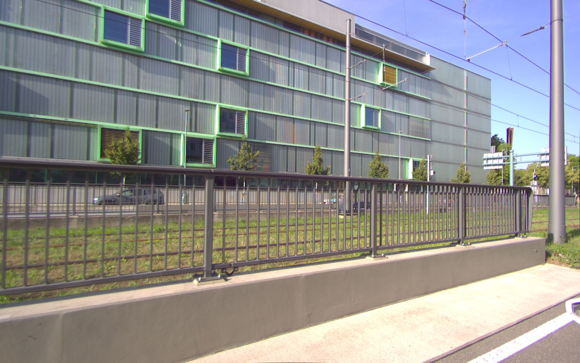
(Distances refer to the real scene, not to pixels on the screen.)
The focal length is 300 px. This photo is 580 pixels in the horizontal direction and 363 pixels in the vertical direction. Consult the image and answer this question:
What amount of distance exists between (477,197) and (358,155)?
1622 inches

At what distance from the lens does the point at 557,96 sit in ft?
25.9

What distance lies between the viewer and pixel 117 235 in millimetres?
7590

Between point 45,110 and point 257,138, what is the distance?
20.4 m

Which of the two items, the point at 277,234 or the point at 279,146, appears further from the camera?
the point at 279,146

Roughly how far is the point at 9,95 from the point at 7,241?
27.0 meters

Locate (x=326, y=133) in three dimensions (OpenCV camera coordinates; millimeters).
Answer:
(4949, -6937, 42613)

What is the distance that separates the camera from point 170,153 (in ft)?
124

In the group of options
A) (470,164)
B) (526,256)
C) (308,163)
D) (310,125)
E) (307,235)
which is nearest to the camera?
(526,256)

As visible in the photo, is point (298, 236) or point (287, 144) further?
point (287, 144)

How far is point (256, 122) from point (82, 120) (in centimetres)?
1771

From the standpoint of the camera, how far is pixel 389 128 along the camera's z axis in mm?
49403

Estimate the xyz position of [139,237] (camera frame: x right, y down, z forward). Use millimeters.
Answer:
(-3952, 1327, 7712)

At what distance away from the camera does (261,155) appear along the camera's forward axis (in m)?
37.2

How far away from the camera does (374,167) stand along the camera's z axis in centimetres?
4001

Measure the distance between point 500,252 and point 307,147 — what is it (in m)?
36.1

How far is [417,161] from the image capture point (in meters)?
46.2

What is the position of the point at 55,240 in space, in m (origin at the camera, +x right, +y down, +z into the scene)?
(-5.29, 1.21, 6.64)

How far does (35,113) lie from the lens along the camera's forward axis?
25777 mm

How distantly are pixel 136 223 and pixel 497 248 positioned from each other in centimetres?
1026

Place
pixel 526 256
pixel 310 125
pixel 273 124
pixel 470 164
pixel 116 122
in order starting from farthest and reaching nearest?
pixel 470 164, pixel 310 125, pixel 273 124, pixel 116 122, pixel 526 256

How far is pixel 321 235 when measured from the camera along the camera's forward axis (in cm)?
824

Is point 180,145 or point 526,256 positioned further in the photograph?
point 180,145
